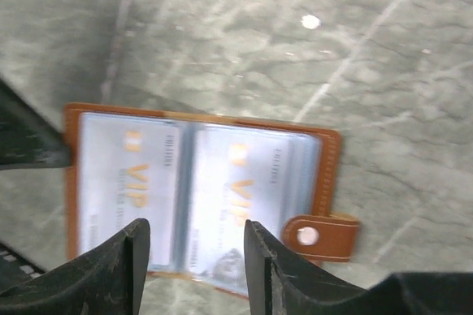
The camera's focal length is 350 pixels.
**Which direction and how far sideways to align the fingertips with the card holder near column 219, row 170?**
Right by 1.1 cm

**What lateral offset do the fingertips have to make up to be aligned with the grey-white credit card near column 130, row 148?
(A) left by 4.0 cm
(B) right by 4.0 cm**
A

**How far does the TCP still need to travel forward to reach the level of the card holder?
(A) 5.2 cm
(B) 8.5 cm
(C) 14.1 cm
(D) 3.1 cm**
A

**What's the approach distance from the fingertips to the grey-white credit card near column 130, row 148?
(A) 3.2 cm
(B) 6.5 cm**
B

